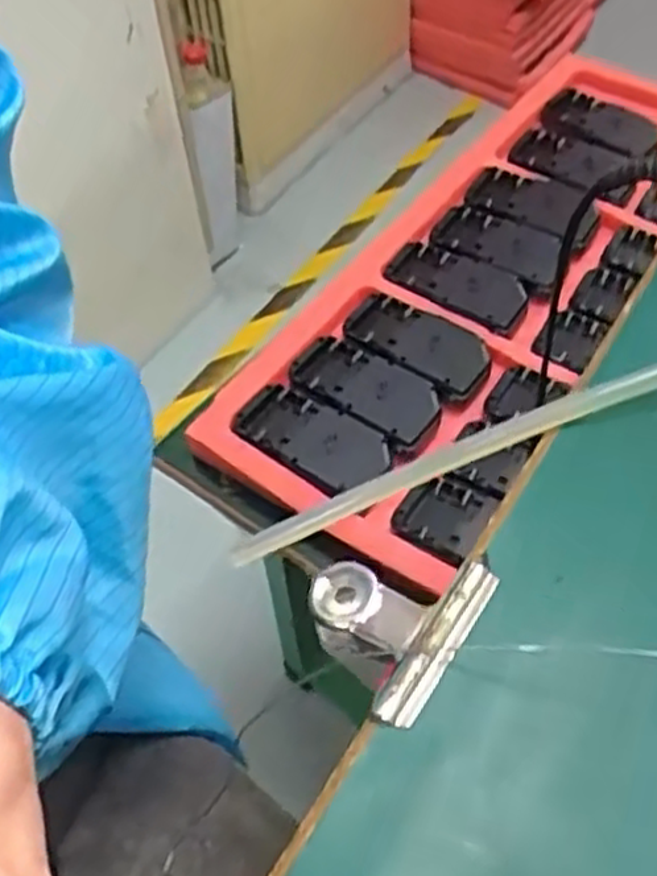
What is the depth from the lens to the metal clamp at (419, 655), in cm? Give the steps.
Edges: (308, 590), (495, 589)
Physical span across the view ≈ 5.1 cm
Span in the image = √((495 - 308)² + (590 - 589)²) = 187 px
Focal length ≈ 910 px
Depth = focal length × physical span / span in the image = 910 × 5.1 / 187 = 24.8 cm
